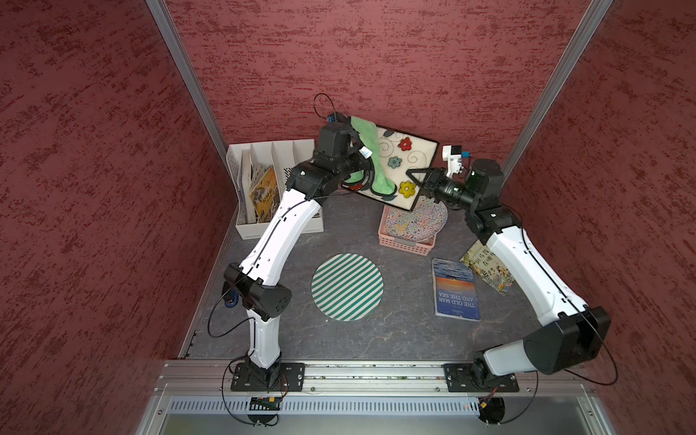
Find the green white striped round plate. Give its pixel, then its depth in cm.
(346, 287), 92.9 cm
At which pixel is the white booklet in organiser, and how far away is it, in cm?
(245, 174), 94.8 cm
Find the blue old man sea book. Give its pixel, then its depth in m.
(454, 281), 0.936 m
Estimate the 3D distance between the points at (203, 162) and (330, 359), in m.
0.806
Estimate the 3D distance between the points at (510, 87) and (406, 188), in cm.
57.6
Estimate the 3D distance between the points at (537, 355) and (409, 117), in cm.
80.2
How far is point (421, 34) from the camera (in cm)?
77.0
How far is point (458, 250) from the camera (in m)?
1.033
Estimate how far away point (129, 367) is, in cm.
65.2
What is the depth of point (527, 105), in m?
0.945
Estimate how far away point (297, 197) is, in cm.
49.7
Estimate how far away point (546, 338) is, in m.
0.432
